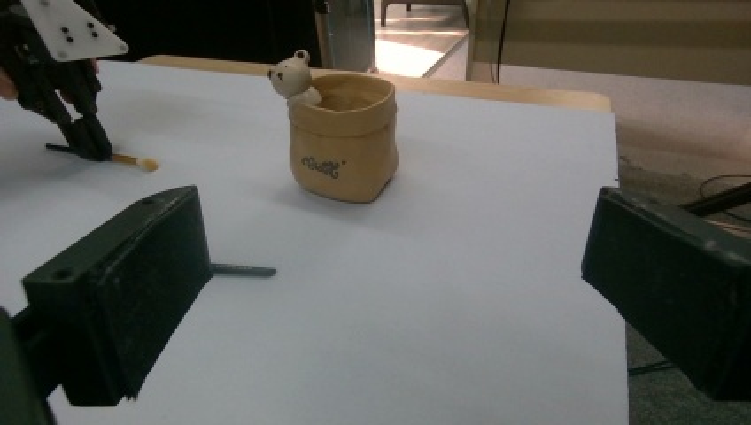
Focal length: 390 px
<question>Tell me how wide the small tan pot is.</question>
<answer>roughly 7.6 cm</answer>
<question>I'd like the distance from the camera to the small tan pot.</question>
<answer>roughly 26.8 cm</answer>
